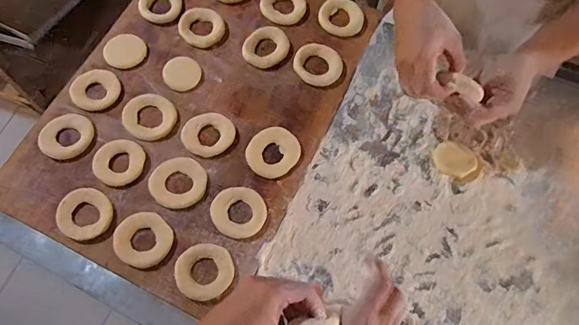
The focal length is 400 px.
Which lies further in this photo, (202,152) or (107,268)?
(202,152)

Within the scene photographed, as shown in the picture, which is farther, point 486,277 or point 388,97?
point 388,97

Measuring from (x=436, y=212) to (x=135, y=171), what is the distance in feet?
1.514

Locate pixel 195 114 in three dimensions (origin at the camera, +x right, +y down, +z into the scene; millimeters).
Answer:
(-158, -81, 662)

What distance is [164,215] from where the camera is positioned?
1.921 ft

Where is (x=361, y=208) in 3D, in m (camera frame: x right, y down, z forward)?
(0.106, 0.069, 0.612)

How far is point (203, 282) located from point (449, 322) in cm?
33.5

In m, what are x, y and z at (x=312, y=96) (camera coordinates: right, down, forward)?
(0.038, -0.111, 0.678)

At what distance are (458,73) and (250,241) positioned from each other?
36.4 centimetres

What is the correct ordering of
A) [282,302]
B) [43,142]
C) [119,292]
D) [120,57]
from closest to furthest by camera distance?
[282,302], [119,292], [43,142], [120,57]

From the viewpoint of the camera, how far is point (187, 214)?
59.1 cm

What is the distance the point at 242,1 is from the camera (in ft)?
2.483

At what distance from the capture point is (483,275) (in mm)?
578

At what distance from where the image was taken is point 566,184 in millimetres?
647

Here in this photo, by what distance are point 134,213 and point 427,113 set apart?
0.494 m

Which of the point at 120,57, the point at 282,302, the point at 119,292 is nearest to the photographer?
the point at 282,302

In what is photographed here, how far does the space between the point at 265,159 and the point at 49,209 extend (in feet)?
1.105

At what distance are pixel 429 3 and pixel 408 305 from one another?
0.406 meters

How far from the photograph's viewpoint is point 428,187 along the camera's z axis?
2.061ft

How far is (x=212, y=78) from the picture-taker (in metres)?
0.688

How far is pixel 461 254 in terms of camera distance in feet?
1.930

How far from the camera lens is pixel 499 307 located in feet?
1.840

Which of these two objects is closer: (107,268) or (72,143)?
(107,268)
